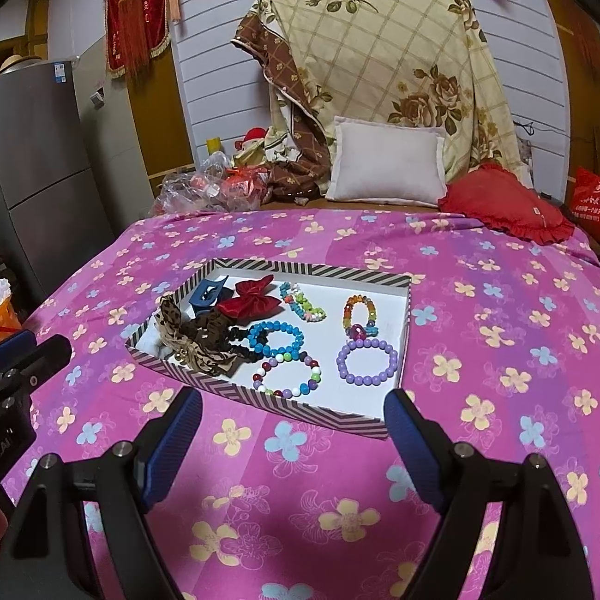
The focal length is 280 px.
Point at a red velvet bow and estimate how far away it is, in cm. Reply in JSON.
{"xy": [253, 305], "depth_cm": 37.4}
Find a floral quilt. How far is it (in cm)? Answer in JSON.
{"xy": [530, 353], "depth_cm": 25.7}
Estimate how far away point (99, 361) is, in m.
0.358
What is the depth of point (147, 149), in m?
1.165
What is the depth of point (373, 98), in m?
0.758
